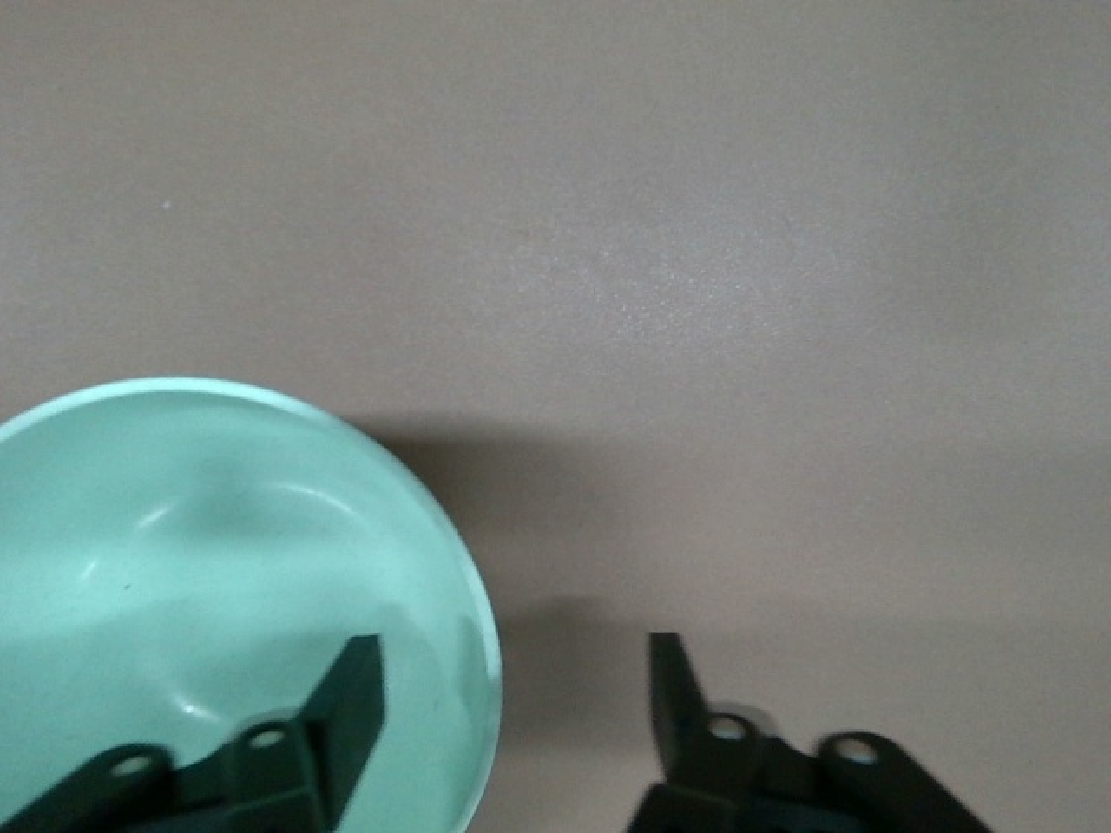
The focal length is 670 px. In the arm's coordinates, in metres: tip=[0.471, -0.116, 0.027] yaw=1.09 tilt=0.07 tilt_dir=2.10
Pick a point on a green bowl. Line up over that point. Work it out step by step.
Green bowl: at (205, 530)
Spot straight below the gripper: (517, 621)
Offset right in the picture ~ -0.085 m
Offset up in the picture ~ 0.029 m
Picture right, in the arm's axes = (cos(yaw), sin(yaw)) = (cos(1.09), sin(1.09)) = (0.462, 0.887)
Picture up, in the arm's axes = (-sin(yaw), cos(yaw)) = (-0.887, 0.462)
Move = offset right * picture right + offset up * picture up = -0.085 * (0.462, 0.887) + 0.029 * (-0.887, 0.462) = (-0.065, -0.062) m
New position = tip + move = (0.471, -0.116) + (-0.065, -0.062) = (0.406, -0.178) m
Distance to move = sqrt((-0.065)**2 + (-0.062)**2) = 0.090 m
Lined up before the move (within 0.02 m)? 0.090 >= 0.02, so no
